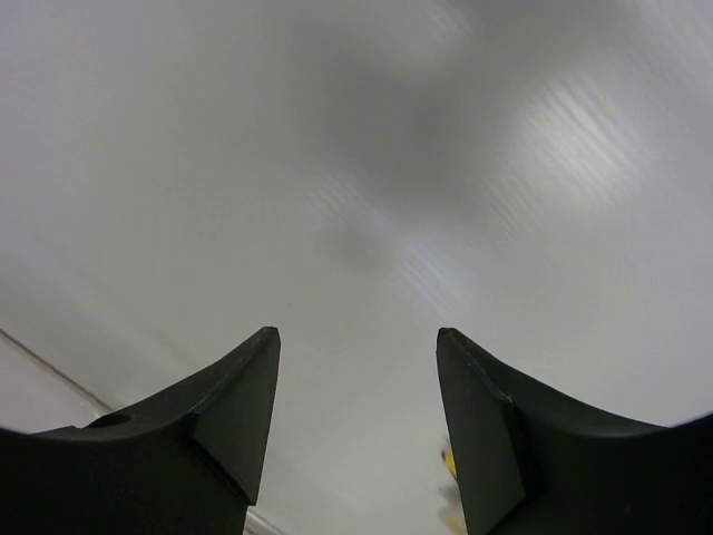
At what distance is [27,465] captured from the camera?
41 mm

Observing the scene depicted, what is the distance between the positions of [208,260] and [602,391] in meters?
0.253

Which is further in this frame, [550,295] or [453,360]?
[550,295]

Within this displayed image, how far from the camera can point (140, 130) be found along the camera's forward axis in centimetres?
24.1

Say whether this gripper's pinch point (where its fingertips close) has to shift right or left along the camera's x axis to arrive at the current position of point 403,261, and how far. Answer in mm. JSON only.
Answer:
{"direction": "right", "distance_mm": 25}

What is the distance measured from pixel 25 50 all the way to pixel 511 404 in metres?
0.296

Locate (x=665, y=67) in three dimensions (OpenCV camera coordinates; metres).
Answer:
(0.120, -0.082, 0.172)

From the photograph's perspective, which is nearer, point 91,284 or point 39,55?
point 39,55

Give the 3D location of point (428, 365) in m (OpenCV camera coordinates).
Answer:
(0.040, 0.058, 0.279)

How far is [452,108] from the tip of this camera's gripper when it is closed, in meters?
0.117

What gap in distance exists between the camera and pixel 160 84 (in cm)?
22.5

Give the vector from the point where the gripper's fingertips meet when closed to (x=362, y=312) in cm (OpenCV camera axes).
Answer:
(0.1, 0.3, 12.1)

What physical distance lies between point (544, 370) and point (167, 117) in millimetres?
257

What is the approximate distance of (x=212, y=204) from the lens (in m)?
0.255

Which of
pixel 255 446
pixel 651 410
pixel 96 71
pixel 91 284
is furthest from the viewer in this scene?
pixel 91 284

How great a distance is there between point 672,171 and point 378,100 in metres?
0.134

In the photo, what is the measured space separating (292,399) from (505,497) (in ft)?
0.871

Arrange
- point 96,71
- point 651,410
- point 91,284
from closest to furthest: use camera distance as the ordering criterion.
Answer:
1. point 96,71
2. point 651,410
3. point 91,284

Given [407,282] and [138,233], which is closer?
[407,282]

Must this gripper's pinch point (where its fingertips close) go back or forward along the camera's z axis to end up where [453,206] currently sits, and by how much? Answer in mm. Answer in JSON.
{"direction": "forward", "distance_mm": 73}

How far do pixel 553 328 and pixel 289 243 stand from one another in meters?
0.158

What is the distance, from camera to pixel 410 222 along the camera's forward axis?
23.2 centimetres

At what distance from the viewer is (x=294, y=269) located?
0.265 metres

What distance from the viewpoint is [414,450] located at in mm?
324

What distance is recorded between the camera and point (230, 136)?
23.1 cm

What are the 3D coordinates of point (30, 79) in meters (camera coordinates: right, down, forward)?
(-0.186, -0.107, 0.241)

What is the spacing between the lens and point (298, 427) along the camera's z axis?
34.2cm
